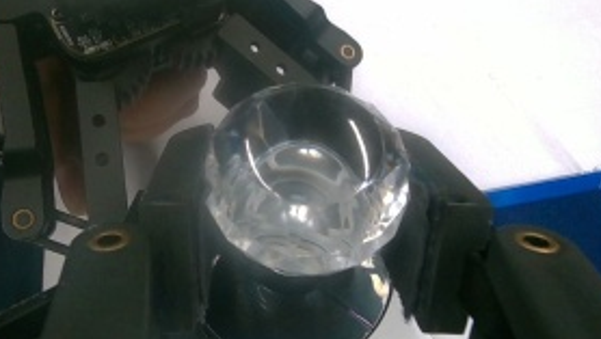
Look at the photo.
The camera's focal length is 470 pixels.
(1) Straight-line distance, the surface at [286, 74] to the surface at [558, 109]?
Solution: About 0.219m.
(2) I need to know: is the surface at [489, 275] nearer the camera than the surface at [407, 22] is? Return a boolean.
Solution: True
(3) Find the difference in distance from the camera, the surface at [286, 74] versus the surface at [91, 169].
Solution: About 0.022m.
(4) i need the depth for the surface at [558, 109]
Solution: About 0.292m.
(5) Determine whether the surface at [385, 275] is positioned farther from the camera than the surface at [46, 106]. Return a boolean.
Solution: False
